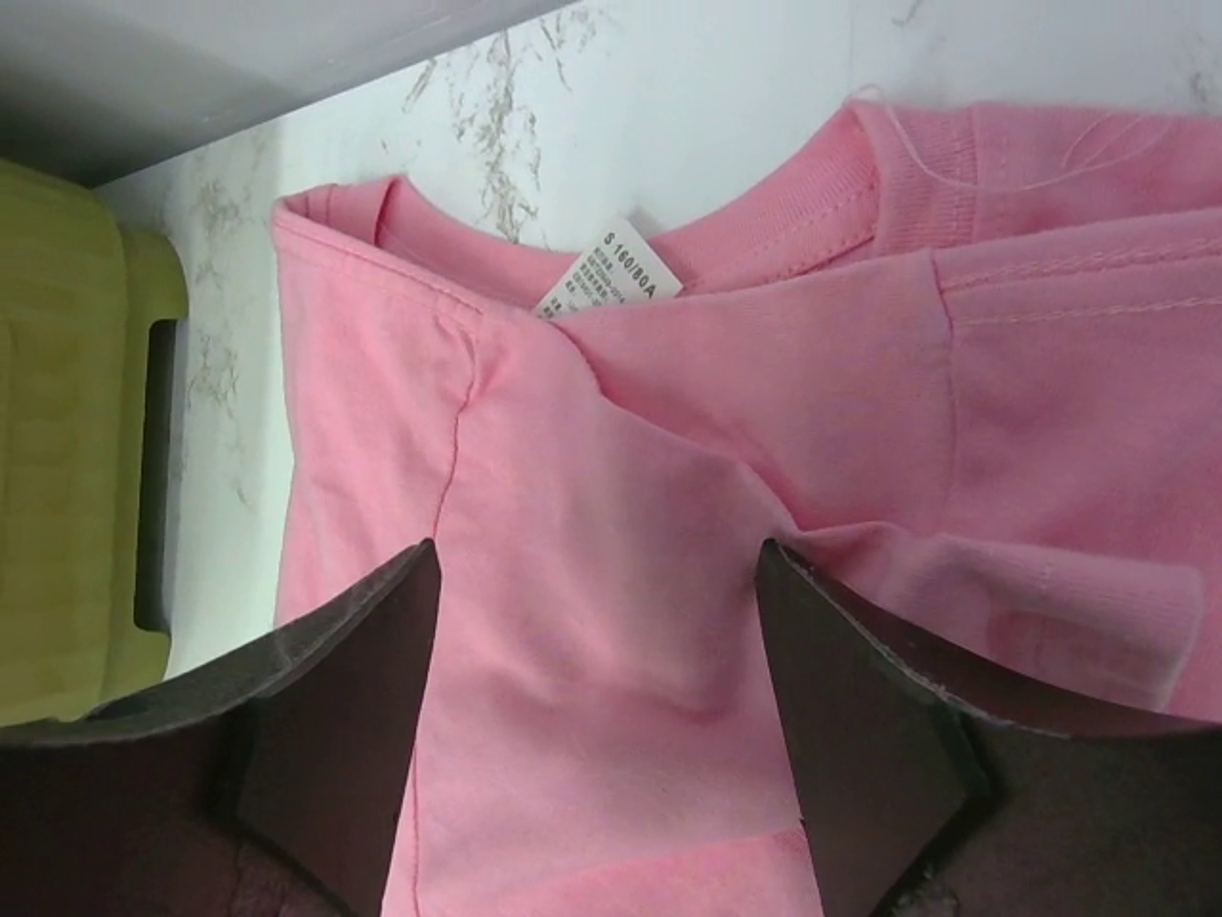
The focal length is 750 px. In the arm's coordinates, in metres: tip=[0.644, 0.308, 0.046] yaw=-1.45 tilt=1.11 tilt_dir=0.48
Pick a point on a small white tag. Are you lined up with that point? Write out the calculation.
Small white tag: pixel (621, 268)
Spot straight below the gripper: (656, 563)
Offset right in the picture ≈ -0.008 m
Offset up in the picture ≈ 0.070 m
Picture right, in the arm's axes = (cos(yaw), sin(yaw)) = (cos(-1.45), sin(-1.45)) = (0.121, -0.993)
Picture up, in the arm's axes = (-sin(yaw), cos(yaw)) = (0.993, 0.121)
Move = offset right × picture right + offset up × picture up = -0.008 × (0.121, -0.993) + 0.070 × (0.993, 0.121) = (0.069, 0.016) m
New position = tip + move = (0.644, 0.308) + (0.069, 0.016) = (0.713, 0.324) m
Length of the move = √(0.069² + 0.016²) = 0.071 m
Lined up (within 0.02 m)? 0.071 ≥ 0.02, so no
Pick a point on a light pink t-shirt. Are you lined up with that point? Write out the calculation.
Light pink t-shirt: pixel (944, 386)
Spot straight below the gripper: (656, 563)
Offset right in the picture ≈ 0.061 m
Offset up in the picture ≈ 0.033 m
Picture right, in the arm's axes = (cos(yaw), sin(yaw)) = (cos(-1.45), sin(-1.45)) = (0.121, -0.993)
Picture up, in the arm's axes = (-sin(yaw), cos(yaw)) = (0.993, 0.121)
Move = offset right × picture right + offset up × picture up = 0.061 × (0.121, -0.993) + 0.033 × (0.993, 0.121) = (0.040, -0.057) m
New position = tip + move = (0.644, 0.308) + (0.040, -0.057) = (0.684, 0.251) m
Length of the move = √(0.040² + (-0.057)²) = 0.070 m
Lined up (within 0.02 m)? 0.070 ≥ 0.02, so no
